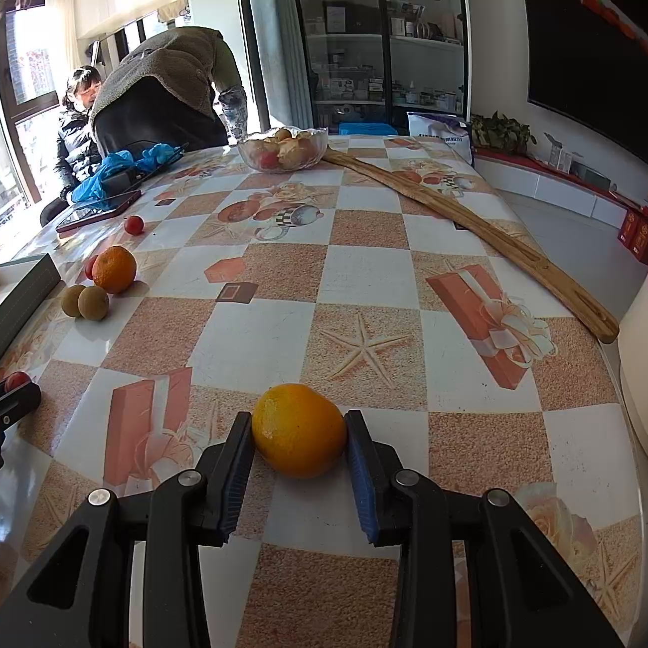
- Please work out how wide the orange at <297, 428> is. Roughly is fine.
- 36 millimetres
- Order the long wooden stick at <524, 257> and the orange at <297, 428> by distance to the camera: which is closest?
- the orange
